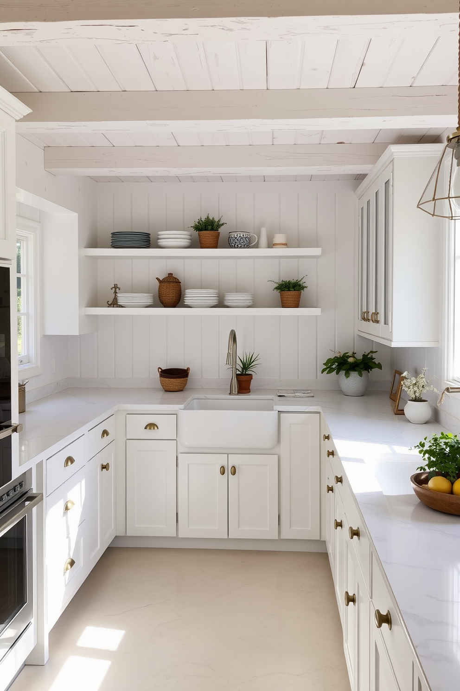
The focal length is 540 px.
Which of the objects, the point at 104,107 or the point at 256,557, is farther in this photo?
the point at 256,557

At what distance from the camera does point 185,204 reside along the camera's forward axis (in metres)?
3.85

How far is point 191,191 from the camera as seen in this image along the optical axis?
384 cm

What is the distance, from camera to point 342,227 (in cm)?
379

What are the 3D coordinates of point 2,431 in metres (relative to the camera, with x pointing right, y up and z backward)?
(-0.77, -0.29, -1.83)

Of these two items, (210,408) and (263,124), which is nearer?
(263,124)

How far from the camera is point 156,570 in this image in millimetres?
3086

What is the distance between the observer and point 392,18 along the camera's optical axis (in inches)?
56.9

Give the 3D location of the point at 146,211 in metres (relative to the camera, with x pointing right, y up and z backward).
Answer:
(-0.60, 0.96, -3.88)

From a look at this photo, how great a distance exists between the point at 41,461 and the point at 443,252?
204cm

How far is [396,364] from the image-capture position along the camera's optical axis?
361 cm

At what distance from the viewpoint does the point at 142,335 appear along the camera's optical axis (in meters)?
3.92

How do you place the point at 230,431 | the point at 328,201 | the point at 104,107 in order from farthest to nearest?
the point at 328,201 → the point at 230,431 → the point at 104,107

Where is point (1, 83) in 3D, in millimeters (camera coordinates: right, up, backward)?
(-896, 1025, -2127)

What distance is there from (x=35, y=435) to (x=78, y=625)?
91 cm

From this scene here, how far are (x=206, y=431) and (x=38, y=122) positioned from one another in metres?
1.84

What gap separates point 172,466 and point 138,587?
2.27 feet

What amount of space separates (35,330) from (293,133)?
6.40 feet

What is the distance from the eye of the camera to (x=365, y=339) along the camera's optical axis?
3789 mm

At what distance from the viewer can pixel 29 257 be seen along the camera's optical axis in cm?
337

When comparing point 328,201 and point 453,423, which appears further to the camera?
point 328,201

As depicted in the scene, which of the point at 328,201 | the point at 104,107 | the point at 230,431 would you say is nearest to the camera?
the point at 104,107

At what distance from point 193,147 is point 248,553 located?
7.81ft
